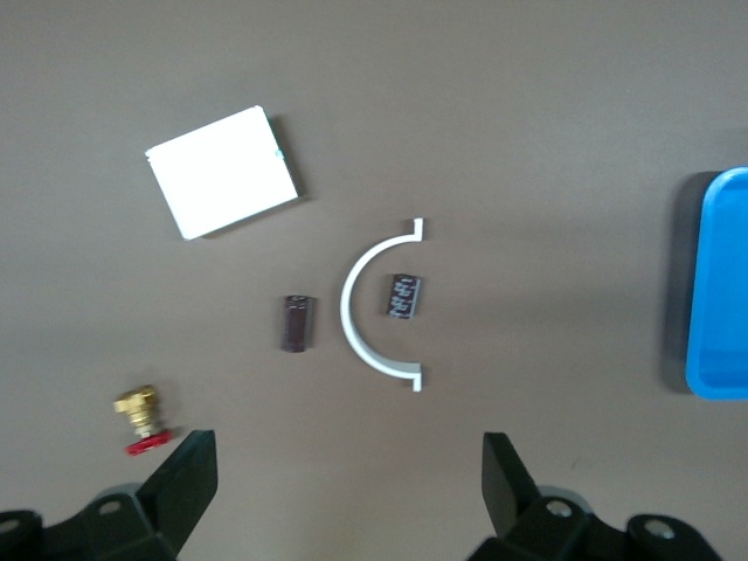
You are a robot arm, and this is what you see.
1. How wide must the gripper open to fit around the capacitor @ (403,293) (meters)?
Best guess: 0.03 m.
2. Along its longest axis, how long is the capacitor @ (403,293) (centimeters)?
My estimate is 5 cm.
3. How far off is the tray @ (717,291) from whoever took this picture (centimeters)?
I'd estimate 53 cm.
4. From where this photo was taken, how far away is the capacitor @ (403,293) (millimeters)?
Approximately 507 mm.
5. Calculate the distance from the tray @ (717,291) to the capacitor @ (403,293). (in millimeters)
About 370 mm.
